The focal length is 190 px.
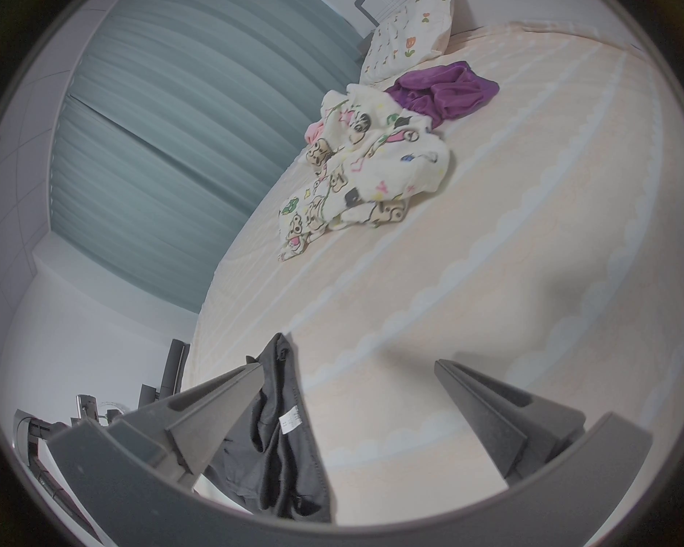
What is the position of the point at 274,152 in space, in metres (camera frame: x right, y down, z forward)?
(-0.510, -0.906, 1.225)

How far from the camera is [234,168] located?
48.06 inches

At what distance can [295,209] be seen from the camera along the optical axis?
337mm

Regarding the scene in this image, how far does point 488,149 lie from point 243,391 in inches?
10.75

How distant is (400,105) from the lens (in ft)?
0.64

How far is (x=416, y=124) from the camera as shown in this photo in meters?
0.17

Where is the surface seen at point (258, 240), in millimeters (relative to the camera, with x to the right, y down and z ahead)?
(-291, -116, 621)

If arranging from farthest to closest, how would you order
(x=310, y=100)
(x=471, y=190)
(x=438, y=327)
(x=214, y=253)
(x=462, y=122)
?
(x=214, y=253) → (x=310, y=100) → (x=462, y=122) → (x=471, y=190) → (x=438, y=327)

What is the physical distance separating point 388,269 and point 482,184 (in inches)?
4.60

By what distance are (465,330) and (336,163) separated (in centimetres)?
28.0

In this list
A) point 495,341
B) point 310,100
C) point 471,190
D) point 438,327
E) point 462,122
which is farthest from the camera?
point 310,100

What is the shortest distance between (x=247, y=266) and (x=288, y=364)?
45.1 centimetres

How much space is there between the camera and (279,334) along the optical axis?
0.23m

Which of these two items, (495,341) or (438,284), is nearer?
(495,341)

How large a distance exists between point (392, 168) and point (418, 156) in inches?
1.01

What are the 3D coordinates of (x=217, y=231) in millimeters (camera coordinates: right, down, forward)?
(-1148, -383, 1531)

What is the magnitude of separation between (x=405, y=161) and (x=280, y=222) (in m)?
0.28

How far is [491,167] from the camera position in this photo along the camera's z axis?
0.427 feet

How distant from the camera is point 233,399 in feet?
0.21

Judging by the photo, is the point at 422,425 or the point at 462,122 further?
the point at 462,122

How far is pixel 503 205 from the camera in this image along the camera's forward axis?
0.370ft

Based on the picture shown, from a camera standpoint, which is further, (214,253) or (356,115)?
(214,253)

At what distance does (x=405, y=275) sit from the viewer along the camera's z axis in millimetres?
155
